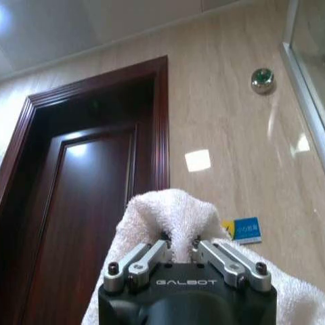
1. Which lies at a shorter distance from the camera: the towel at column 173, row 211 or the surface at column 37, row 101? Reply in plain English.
I'd say the towel at column 173, row 211.
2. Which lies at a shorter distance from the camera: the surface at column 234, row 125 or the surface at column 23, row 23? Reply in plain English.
I'd say the surface at column 234, row 125.
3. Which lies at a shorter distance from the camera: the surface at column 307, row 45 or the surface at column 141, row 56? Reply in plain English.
I'd say the surface at column 307, row 45.
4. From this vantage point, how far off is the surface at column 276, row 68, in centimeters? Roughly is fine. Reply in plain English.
Roughly 91 cm from the viewpoint.
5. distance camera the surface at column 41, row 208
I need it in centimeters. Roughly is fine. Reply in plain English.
About 103 cm.
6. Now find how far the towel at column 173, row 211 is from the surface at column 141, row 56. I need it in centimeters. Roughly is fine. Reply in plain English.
My estimate is 108 cm.
